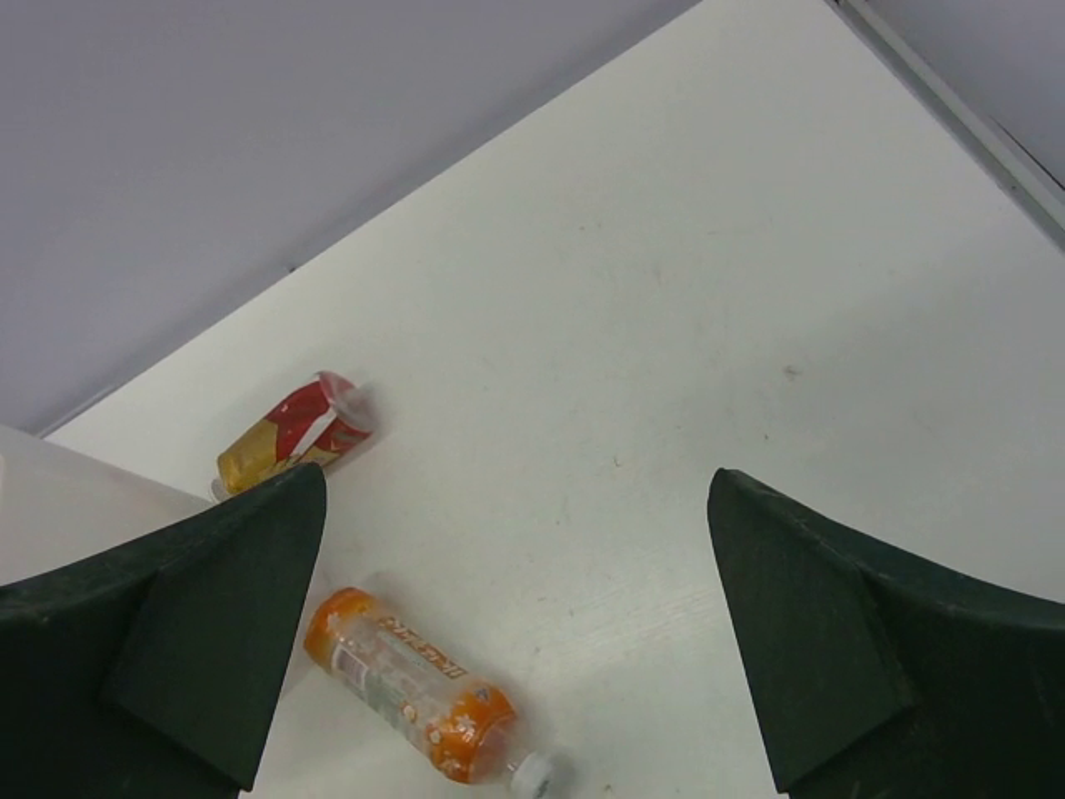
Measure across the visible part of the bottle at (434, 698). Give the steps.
Physical span ≈ 5.8 cm
Edge pixels: (404, 733), (462, 667)
Span in pixels = √((462 − 404)² + (733 − 667)²) = 88 px
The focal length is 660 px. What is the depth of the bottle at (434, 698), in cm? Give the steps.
Depth = focal length × physical span ÷ span in pixels = 660 × 5.8 ÷ 88 = 43.5 cm
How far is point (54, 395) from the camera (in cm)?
84.3
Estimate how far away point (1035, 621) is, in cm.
6.1
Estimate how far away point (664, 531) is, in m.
0.471
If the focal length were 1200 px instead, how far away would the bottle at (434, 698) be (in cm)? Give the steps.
Depth = focal length × physical span ÷ span in pixels = 1200 × 5.8 ÷ 88 = 79.1 cm
